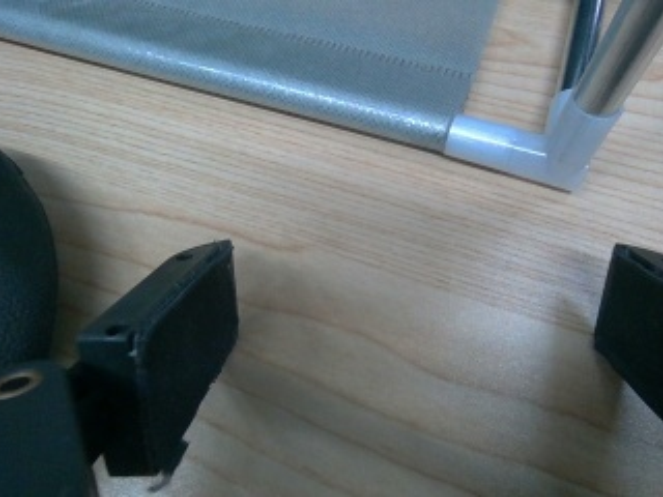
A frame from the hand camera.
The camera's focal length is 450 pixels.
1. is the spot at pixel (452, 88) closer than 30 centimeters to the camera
yes
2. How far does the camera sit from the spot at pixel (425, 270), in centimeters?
10.7 centimeters
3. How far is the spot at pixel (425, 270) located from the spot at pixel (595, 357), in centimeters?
4.2 centimeters
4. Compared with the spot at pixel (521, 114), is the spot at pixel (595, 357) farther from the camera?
no
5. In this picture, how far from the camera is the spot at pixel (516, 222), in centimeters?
11.1 centimeters
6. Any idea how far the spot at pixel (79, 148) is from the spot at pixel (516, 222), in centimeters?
12.2 centimeters
